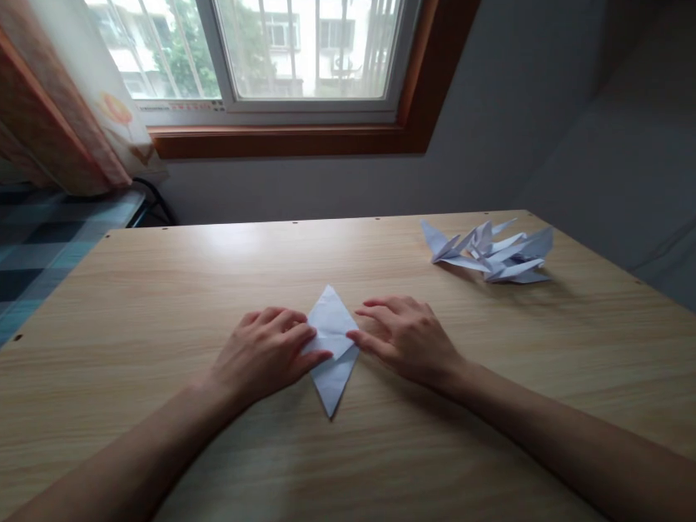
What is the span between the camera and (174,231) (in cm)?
48.6

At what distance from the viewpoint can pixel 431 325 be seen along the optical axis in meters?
0.296

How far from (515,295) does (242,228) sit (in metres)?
0.488

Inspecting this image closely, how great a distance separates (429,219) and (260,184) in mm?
712

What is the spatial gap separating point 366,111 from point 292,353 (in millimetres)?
1050

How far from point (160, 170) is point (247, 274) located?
0.779 metres

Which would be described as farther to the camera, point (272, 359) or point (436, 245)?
point (436, 245)

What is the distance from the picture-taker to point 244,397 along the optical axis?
0.795 ft

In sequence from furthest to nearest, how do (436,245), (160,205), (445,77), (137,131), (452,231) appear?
(160,205) > (445,77) > (137,131) > (452,231) > (436,245)

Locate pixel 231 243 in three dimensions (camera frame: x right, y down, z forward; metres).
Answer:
(-0.211, -0.042, 0.465)

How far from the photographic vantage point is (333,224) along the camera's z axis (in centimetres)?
54.7

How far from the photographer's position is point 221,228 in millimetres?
503

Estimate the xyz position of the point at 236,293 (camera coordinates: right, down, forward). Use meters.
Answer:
(-0.162, 0.063, 0.373)

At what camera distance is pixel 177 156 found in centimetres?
83.0

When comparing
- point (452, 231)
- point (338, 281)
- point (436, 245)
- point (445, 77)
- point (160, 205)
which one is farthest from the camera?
point (160, 205)

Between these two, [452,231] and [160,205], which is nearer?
[452,231]

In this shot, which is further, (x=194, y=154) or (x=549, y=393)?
(x=194, y=154)

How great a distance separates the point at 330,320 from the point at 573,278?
0.405 meters

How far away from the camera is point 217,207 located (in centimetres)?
106.1

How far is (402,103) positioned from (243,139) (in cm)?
55.8

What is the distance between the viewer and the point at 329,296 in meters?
0.380

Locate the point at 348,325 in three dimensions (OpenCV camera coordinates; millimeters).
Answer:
(-1, 109, 341)

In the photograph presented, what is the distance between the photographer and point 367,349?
298 millimetres
